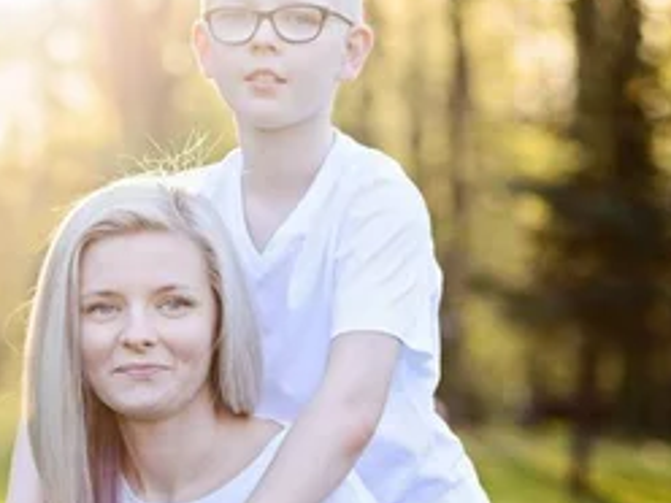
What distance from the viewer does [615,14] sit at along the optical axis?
71.6 ft

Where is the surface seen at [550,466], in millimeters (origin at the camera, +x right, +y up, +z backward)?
(2458, -2468, -22831)

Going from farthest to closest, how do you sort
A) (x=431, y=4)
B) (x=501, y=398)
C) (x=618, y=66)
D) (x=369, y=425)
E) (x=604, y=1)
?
1. (x=501, y=398)
2. (x=431, y=4)
3. (x=604, y=1)
4. (x=618, y=66)
5. (x=369, y=425)

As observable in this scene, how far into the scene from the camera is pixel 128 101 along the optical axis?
24497 mm

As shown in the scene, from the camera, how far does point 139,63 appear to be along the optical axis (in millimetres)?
24772

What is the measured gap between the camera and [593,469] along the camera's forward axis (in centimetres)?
2366

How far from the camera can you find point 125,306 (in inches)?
120

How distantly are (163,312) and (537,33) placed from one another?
29.3m

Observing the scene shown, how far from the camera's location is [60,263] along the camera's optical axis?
3061mm

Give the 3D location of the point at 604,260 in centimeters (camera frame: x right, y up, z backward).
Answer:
(266, -9, -1976)

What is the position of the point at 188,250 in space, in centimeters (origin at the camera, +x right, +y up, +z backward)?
(-23, 0, -304)

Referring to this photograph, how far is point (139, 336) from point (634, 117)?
648 inches

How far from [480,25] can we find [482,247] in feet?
22.3

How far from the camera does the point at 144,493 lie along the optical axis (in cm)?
316

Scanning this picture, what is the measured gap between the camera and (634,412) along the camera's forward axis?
115 ft

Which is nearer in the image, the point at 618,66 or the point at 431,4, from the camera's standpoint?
the point at 618,66

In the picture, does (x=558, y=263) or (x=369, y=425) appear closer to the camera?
(x=369, y=425)

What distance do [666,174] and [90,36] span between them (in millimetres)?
13737

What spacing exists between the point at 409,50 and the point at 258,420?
29065 millimetres

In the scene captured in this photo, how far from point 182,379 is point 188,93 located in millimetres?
30375

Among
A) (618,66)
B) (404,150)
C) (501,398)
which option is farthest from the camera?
(501,398)

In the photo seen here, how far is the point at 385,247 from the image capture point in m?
3.17

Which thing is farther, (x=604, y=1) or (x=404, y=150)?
(x=404, y=150)
